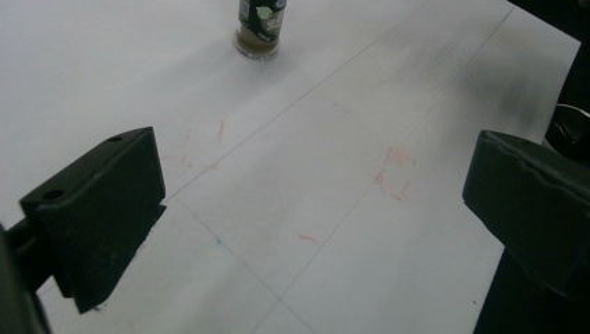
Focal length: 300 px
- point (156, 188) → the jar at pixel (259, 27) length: 20.2 cm
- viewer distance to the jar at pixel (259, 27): 24.6 cm
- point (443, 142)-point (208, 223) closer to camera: point (208, 223)
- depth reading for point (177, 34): 26.8 cm
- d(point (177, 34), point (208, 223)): 18.0 cm
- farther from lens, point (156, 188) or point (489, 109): point (489, 109)
